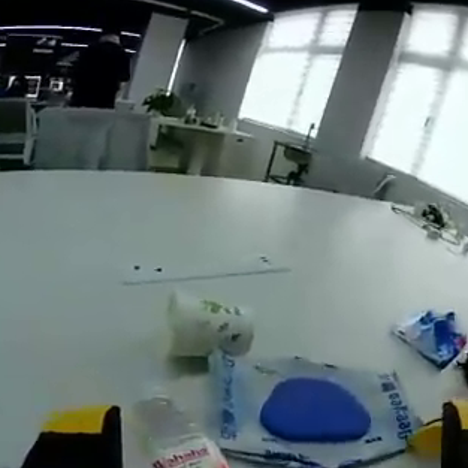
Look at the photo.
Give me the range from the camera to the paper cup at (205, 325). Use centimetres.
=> I'd estimate 28.1 centimetres.
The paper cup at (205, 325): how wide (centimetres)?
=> Looks like 5.1 centimetres.
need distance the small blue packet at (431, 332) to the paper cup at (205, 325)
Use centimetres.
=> Best guess: 32.7 centimetres.
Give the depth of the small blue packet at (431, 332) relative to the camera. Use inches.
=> Maybe 16.7 inches.
